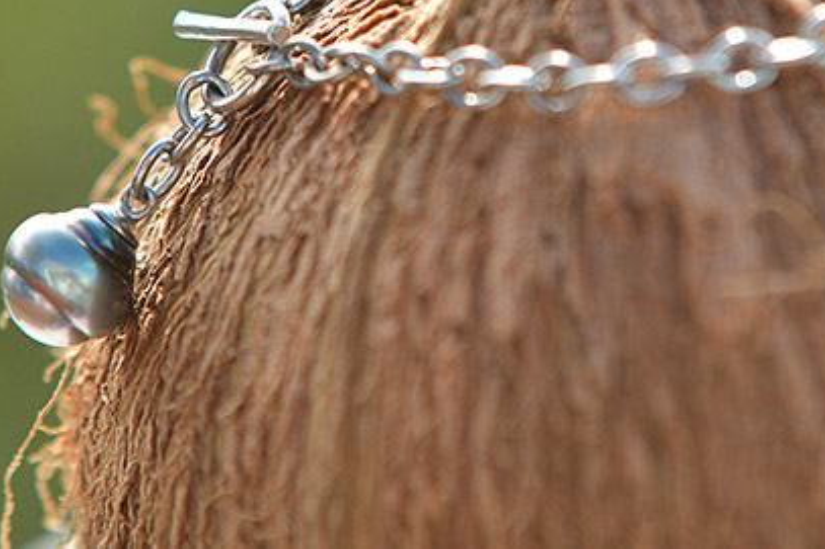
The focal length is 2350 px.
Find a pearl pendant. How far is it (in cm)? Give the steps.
Pixel: (69, 274)
Edges: (27, 335), (116, 207)
Size in pixels = sqrt((116 - 27)^2 + (335 - 207)^2) = 156 px
Real size ≈ 1.2 cm
Distance = focal length * real size / size in pixels = 2350 * 1.2 / 156 = 18.1 cm
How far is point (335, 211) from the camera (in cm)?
18.0
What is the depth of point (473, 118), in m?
0.178
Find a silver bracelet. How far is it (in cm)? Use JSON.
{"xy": [643, 71], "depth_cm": 17.3}
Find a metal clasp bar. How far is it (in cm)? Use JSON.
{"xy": [221, 29], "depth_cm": 18.8}
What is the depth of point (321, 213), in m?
0.181
